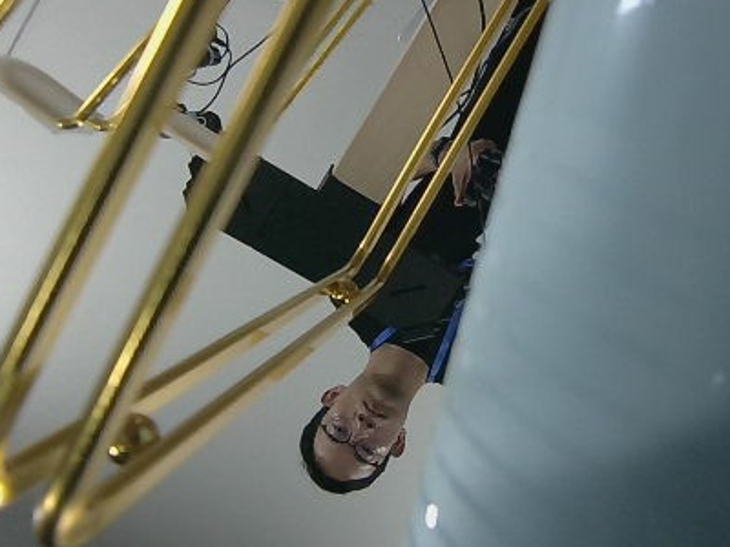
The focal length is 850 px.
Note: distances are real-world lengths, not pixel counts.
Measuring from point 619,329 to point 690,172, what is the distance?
0.094 feet

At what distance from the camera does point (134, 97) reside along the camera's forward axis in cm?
9.8

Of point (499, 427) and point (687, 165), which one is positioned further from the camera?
point (499, 427)

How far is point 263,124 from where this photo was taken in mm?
104

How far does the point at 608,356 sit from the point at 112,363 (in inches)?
3.08

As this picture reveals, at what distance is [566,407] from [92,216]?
0.279ft

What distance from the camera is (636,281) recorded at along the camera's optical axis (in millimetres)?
135

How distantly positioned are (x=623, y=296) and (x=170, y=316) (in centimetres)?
7.1

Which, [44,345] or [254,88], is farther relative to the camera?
[44,345]

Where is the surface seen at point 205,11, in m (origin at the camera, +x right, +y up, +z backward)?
(-0.018, 0.030, -0.096)

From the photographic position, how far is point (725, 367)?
0.13 metres

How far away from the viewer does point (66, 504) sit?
14.0 cm

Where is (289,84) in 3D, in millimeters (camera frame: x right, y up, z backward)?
(-9, 23, -105)

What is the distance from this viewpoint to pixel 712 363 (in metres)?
0.13

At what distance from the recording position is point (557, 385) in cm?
14.9

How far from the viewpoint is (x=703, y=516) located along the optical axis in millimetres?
136

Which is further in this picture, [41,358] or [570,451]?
[570,451]

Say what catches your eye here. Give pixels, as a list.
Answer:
- gold wires [208,174]
